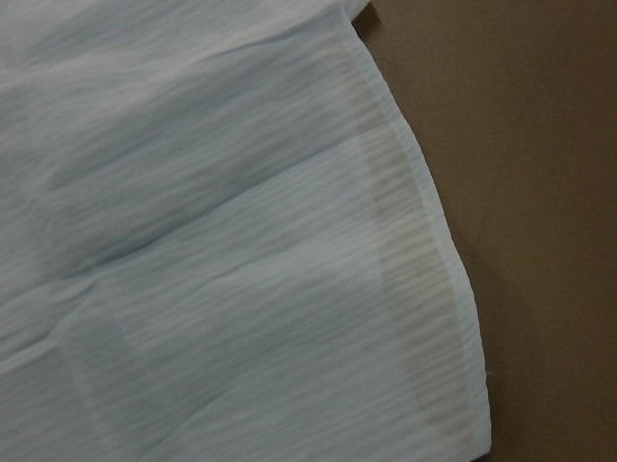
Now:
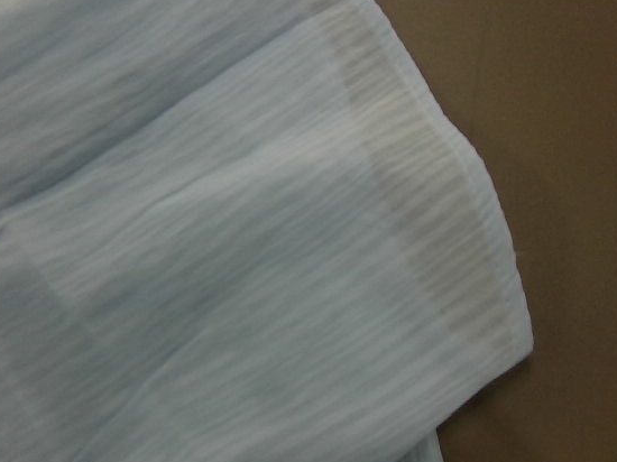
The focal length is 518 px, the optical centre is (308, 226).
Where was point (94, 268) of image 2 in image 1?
[158, 327]
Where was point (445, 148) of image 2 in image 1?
[445, 274]
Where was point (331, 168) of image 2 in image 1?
[351, 274]
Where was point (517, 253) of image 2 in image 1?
[488, 373]
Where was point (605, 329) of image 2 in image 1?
[553, 445]
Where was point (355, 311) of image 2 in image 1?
[352, 395]
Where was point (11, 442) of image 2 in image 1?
[83, 449]
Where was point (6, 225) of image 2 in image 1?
[96, 281]
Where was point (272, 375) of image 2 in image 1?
[281, 434]
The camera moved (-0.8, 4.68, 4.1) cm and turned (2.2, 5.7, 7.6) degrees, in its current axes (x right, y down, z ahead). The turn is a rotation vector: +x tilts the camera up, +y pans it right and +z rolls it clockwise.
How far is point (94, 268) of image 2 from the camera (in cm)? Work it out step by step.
In image 1: (158, 327)
Lens distortion: small
Corrected for the turn = (158, 327) rotated by (-2.2, -5.7, -7.6) degrees = (116, 375)
Disparity in y = 375 - 268 = 107 px
Pixels from centre = 375 - 226 = 149 px
Depth = (focal length · move down - pixels from centre · move ahead) / disparity = (518 · 4.68 - 149 · 4.1) / 107 = (2424.24 - 610.9) / 107 = 1813.34 / 107 = 16.9 cm
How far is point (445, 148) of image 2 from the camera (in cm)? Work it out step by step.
In image 1: (445, 274)
Lens distortion: small
Corrected for the turn = (445, 274) rotated by (-2.2, -5.7, -7.6) degrees = (398, 278)
Disparity in y = 278 - 148 = 130 px
Pixels from centre = 278 - 226 = 52 px
Depth = (focal length · move down - pixels from centre · move ahead) / disparity = (518 · 4.68 - 52 · 4.1) / 130 = (2424.24 - 213.2) / 130 = 2211.04 / 130 = 17.0 cm
